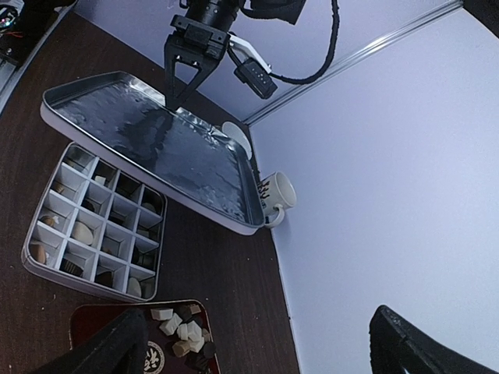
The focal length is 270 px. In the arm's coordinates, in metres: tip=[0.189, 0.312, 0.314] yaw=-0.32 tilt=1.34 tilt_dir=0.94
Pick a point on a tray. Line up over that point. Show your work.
Tray: at (111, 113)
Going straight down, the gripper lands at: (58, 337)
Error right in the image ≈ -0.079 m, after correcting for the viewing angle (in raw pixels, the point is right of the landing spot)
Error up in the image ≈ 0.158 m
Image right, in the arm's axes = (cos(yaw), sin(yaw)) = (cos(-0.32), sin(-0.32)) = (0.949, -0.315)
Image up, in the arm's axes = (-sin(yaw), cos(yaw)) = (0.315, 0.949)
Move = error right · image right + error up · image up = -0.079 · (0.949, -0.315) + 0.158 · (0.315, 0.949) = (-0.025, 0.175) m
Goal = tip + move = (0.189, 0.312) + (-0.025, 0.175) = (0.164, 0.487) m
Length of the move = √((-0.025)² + 0.175²) = 0.177 m
Lined up already (within 0.02 m)? 0.177 ≥ 0.02, so no
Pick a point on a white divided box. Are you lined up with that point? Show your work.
White divided box: at (89, 192)
Going straight down, the gripper lands at: (58, 337)
Error right in the image ≈ -0.037 m, after correcting for the viewing angle (in raw pixels, the point is right of the landing spot)
Error up in the image ≈ 0.193 m
Image right, in the arm's axes = (cos(yaw), sin(yaw)) = (cos(-0.32), sin(-0.32)) = (0.949, -0.315)
Image up, in the arm's axes = (-sin(yaw), cos(yaw)) = (0.315, 0.949)
Move = error right · image right + error up · image up = -0.037 · (0.949, -0.315) + 0.193 · (0.315, 0.949) = (0.026, 0.195) m
Goal = tip + move = (0.189, 0.312) + (0.026, 0.195) = (0.215, 0.507) m
Length of the move = √(0.026² + 0.195²) = 0.197 m
Lined up (within 0.02 m)? 0.197 ≥ 0.02, so no
